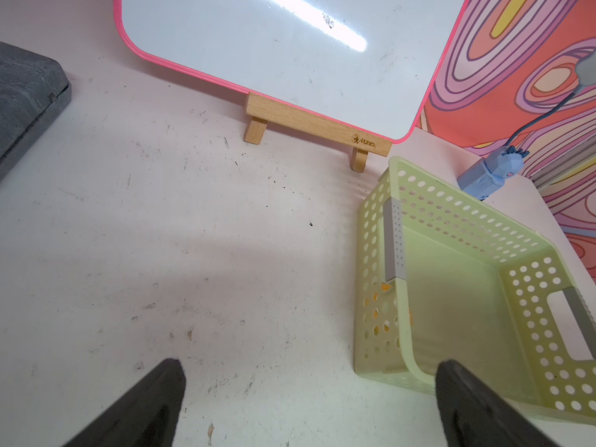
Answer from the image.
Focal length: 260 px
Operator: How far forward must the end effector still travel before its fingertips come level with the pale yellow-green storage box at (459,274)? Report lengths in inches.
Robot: Roughly 9.4 inches.
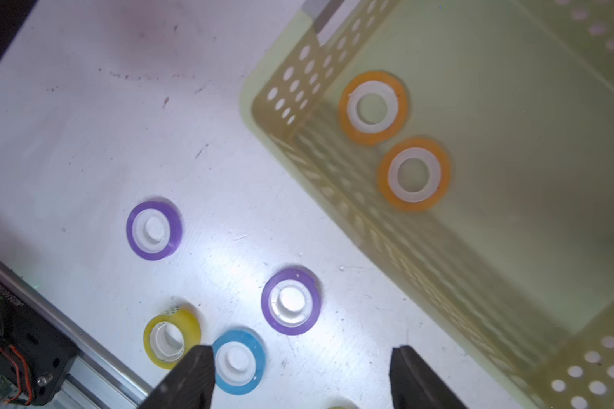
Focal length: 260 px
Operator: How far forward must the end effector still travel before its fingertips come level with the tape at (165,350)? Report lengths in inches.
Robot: Roughly 4.1 inches.
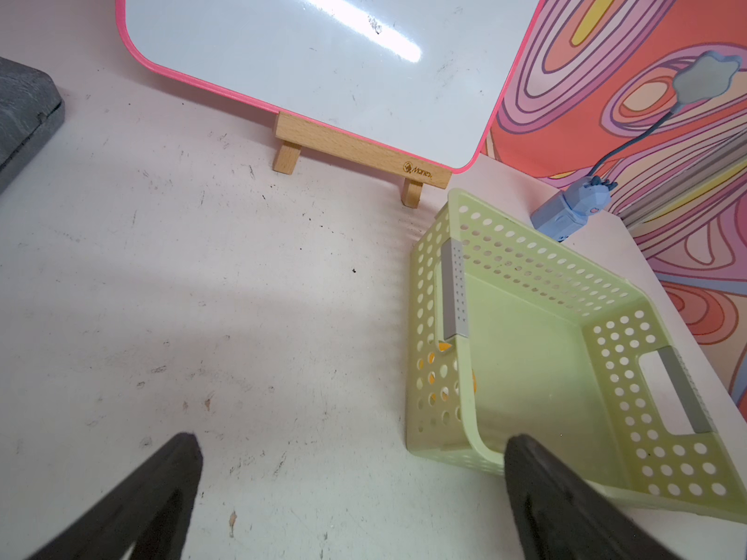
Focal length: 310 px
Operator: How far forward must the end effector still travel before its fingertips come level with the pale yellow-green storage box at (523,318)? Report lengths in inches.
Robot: Roughly 9.8 inches.
